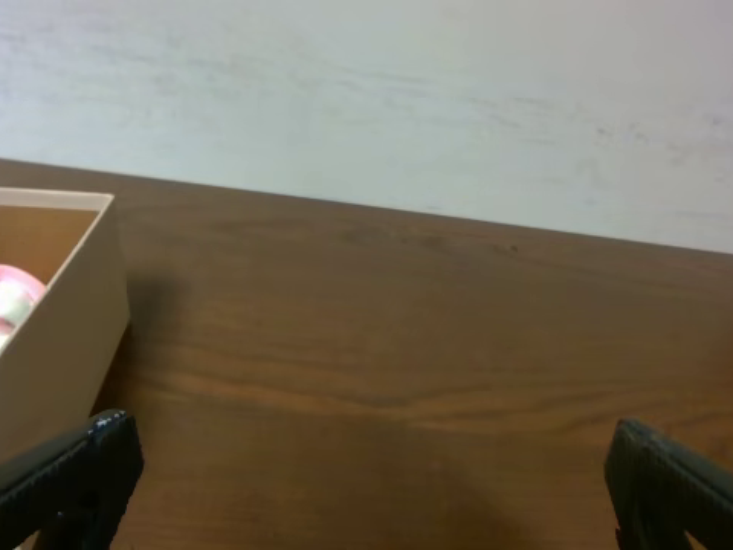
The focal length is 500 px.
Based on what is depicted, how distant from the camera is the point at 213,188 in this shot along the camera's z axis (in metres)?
0.596

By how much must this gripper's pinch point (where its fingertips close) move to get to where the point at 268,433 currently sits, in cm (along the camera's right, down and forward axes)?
(-6.0, 6.2, 20.9)

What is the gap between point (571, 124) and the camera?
0.558m

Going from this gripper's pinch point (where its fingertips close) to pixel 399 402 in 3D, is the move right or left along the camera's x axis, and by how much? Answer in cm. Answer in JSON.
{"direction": "right", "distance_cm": 2.3}

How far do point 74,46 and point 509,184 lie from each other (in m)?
0.510

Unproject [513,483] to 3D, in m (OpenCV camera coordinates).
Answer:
(0.088, 0.125, 0.295)

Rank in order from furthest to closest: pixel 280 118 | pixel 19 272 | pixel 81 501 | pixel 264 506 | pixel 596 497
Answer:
pixel 280 118, pixel 19 272, pixel 596 497, pixel 264 506, pixel 81 501

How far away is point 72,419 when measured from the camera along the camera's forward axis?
0.267m

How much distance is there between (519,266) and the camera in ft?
1.748

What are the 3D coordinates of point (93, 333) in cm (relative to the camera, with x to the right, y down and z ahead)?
(-16.3, 3.5, 29.5)

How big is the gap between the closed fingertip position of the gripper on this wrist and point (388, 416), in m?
0.242

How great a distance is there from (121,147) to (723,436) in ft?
2.128

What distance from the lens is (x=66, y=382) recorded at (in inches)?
10.07

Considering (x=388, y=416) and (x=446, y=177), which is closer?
(x=388, y=416)

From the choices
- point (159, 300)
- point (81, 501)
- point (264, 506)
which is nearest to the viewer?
point (81, 501)

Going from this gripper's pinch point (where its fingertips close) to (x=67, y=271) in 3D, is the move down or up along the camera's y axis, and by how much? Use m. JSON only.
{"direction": "up", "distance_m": 0.036}

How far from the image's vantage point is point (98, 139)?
1.895ft

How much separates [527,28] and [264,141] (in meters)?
0.309

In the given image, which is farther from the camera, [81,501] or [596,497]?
[596,497]

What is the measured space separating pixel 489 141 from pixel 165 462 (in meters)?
0.466

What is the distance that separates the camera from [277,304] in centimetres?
41.8

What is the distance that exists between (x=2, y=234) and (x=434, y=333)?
1.039ft

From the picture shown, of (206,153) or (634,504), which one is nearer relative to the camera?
(634,504)

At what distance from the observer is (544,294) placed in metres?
0.492

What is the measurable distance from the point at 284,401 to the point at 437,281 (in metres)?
0.212

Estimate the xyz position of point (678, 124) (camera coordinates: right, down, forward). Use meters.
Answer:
(0.355, -0.171, 0.557)

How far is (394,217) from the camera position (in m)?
0.597
